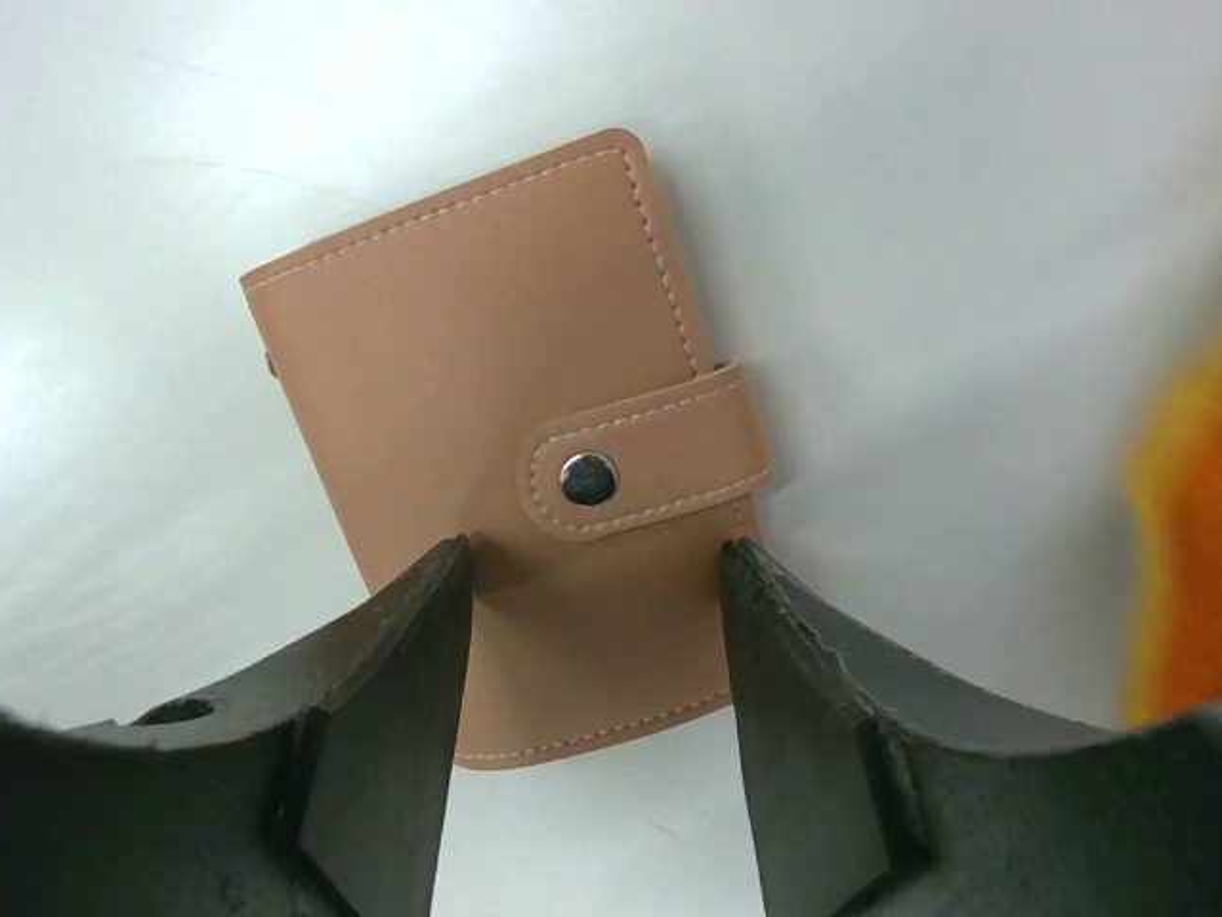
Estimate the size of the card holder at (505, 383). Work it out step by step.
True size ≈ 10.7 cm
Edge pixels: (431, 197), (665, 728)
Apparent size = sqrt((665 - 431)^2 + (728 - 197)^2) = 580 px
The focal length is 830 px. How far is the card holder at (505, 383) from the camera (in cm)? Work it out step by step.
Depth = focal length * true size / apparent size = 830 * 10.7 / 580 = 15.3 cm
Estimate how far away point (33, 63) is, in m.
0.156
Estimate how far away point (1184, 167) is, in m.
0.136
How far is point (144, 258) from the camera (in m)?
0.163
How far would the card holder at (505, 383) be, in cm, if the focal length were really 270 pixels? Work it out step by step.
Depth = focal length * true size / apparent size = 270 * 10.7 / 580 = 5.0 cm
